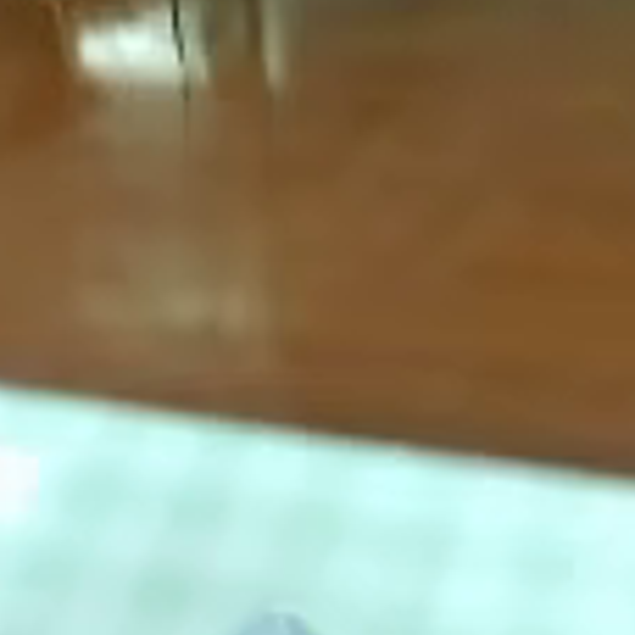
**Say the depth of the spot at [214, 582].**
31.0 in

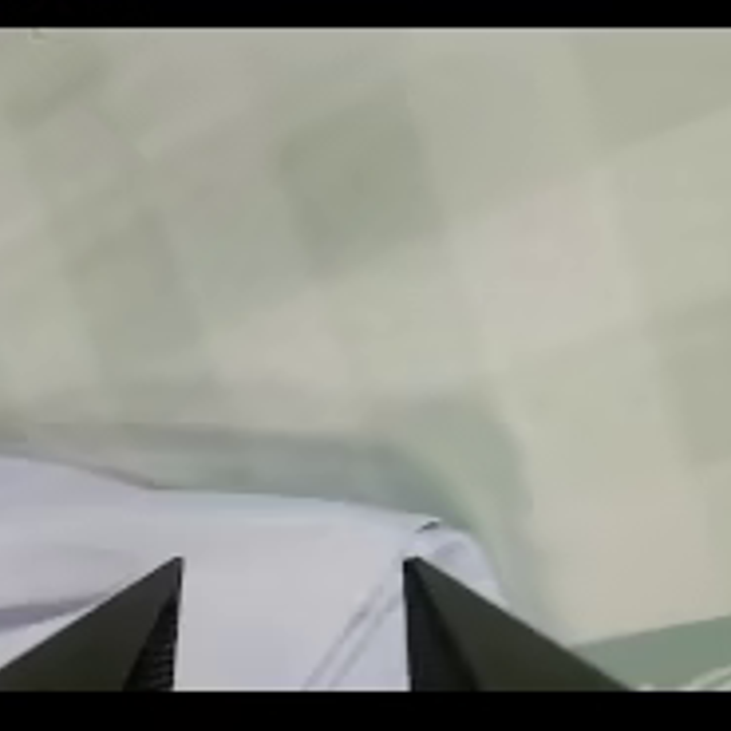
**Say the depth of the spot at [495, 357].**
9.8 in

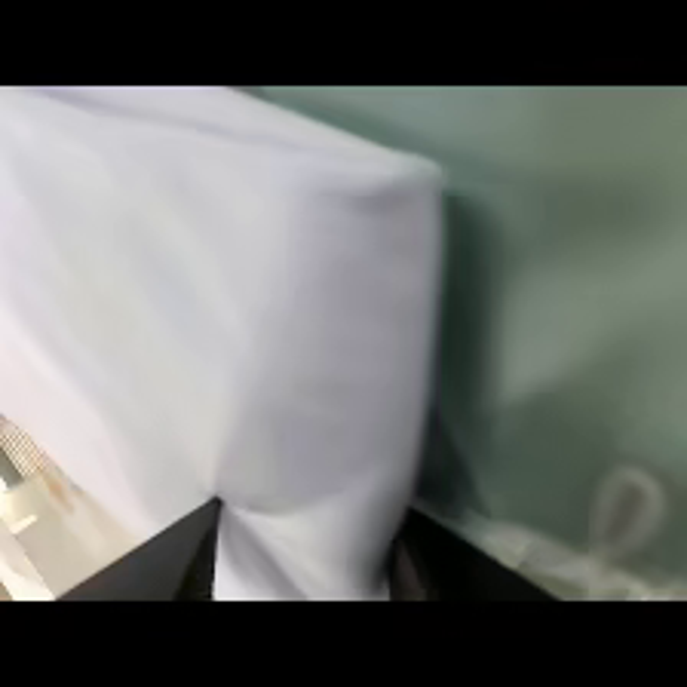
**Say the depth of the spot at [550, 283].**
4.2 in

